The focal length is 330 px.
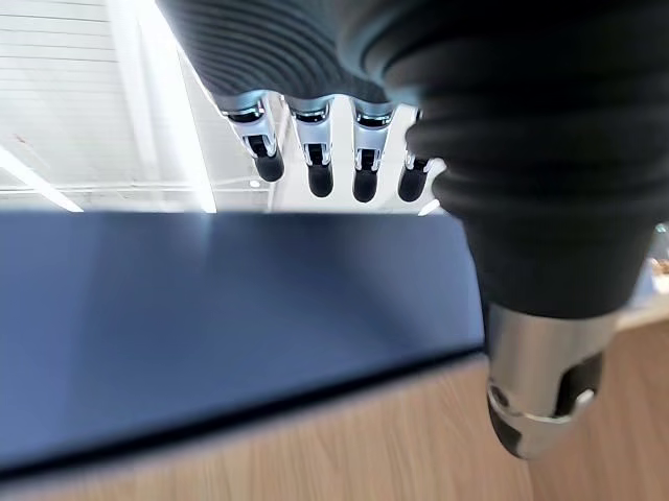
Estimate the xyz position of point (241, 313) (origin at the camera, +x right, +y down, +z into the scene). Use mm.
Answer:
(-35, 16, 113)

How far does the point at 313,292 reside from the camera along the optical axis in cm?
12.9

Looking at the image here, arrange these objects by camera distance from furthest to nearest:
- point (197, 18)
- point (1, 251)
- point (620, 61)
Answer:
point (1, 251), point (197, 18), point (620, 61)

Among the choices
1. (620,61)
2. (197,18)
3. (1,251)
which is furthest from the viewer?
(1,251)

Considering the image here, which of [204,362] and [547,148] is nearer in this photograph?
[547,148]

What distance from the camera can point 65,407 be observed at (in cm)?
9.2

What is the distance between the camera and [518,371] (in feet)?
0.277

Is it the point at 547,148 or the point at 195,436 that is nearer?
the point at 547,148

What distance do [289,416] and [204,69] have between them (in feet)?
0.352

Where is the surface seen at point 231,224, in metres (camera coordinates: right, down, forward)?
(-0.043, -0.017, 0.127)

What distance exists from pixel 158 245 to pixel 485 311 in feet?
0.347

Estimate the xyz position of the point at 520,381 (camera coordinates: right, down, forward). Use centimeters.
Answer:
(4.6, 3.0, 8.6)

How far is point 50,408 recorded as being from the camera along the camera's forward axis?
91 mm

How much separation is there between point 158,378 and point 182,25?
0.095 meters

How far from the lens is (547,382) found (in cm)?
8.3

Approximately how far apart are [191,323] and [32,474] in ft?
0.175

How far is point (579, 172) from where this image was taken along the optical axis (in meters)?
0.054

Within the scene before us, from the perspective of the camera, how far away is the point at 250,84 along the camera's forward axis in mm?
86

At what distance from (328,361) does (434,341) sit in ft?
0.172

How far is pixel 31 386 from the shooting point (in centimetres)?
9.0

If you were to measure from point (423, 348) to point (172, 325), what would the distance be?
10.1cm

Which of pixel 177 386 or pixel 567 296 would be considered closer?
pixel 567 296

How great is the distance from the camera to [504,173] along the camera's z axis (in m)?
0.059
